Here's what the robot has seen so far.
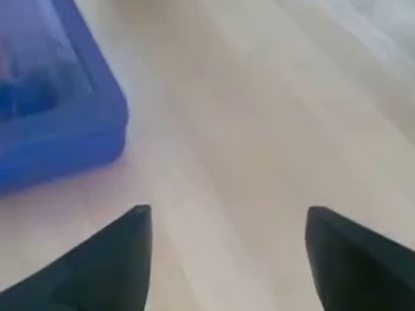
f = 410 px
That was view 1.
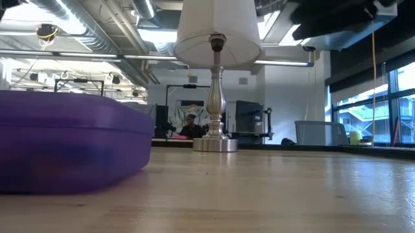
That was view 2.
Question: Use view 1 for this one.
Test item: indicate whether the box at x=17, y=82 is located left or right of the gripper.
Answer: Left.

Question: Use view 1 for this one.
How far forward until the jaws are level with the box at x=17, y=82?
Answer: 22.5 cm.

